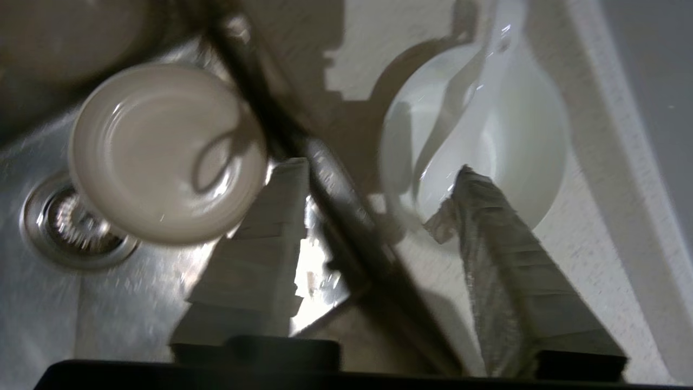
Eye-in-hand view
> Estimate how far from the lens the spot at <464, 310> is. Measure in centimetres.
24.9 cm
